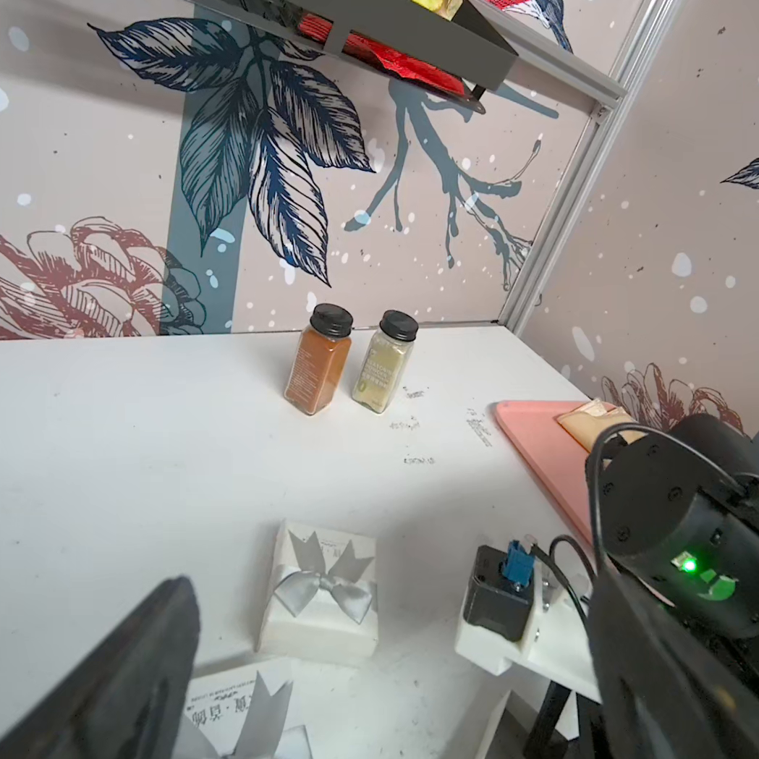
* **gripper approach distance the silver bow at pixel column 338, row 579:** 16 centimetres.
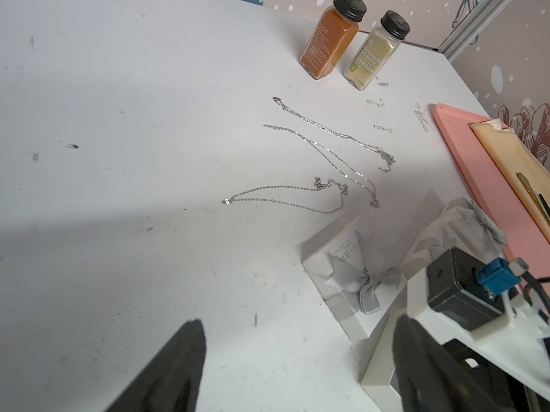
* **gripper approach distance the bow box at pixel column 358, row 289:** 11 centimetres.
